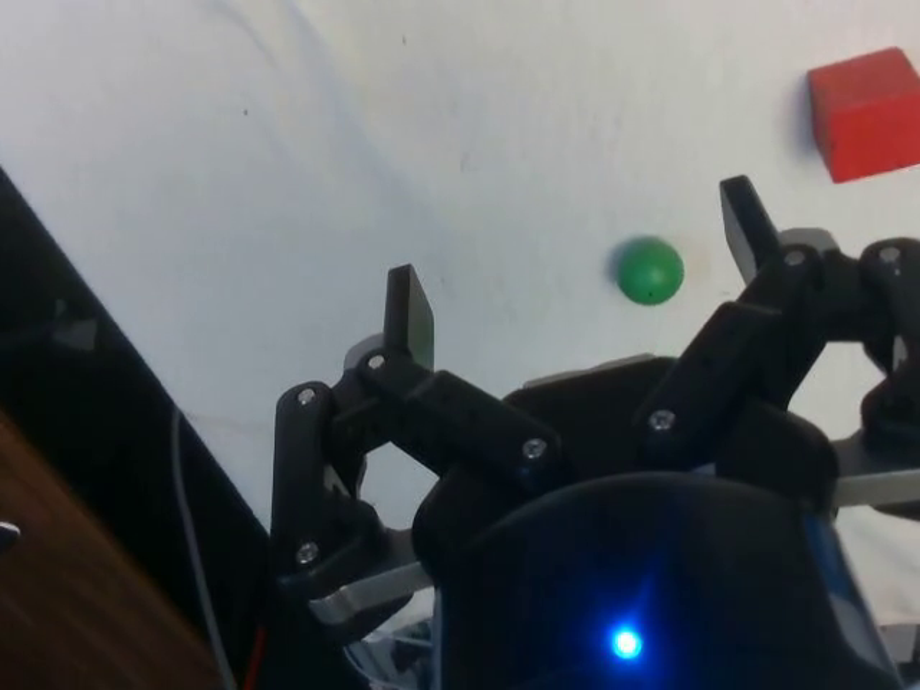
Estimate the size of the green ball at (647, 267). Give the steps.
Real span ≈ 4.3 cm
Edges: (622, 293), (670, 245)
Span in the image = sqrt((670 - 622)^2 + (293 - 245)^2) = 68 px
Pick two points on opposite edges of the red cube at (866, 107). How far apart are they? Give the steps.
Real span ≈ 6.6 cm
Edges: (854, 58), (882, 173)
Span in the image = sqrt((882 - 854)^2 + (173 - 58)^2) = 118 px
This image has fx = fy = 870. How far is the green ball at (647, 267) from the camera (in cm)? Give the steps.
Depth = focal length * real span / span in the image = 870 * 4.3 / 68 = 55.0 cm
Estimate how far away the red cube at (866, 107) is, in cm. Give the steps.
Depth = focal length * real span / span in the image = 870 * 6.6 / 118 = 48.7 cm
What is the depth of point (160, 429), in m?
1.79
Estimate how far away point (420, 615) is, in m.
0.93
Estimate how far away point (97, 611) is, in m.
1.05
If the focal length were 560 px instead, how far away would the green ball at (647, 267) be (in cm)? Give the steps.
Depth = focal length * real span / span in the image = 560 * 4.3 / 68 = 35.4 cm
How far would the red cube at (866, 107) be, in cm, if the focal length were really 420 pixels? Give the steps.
Depth = focal length * real span / span in the image = 420 * 6.6 / 118 = 23.5 cm
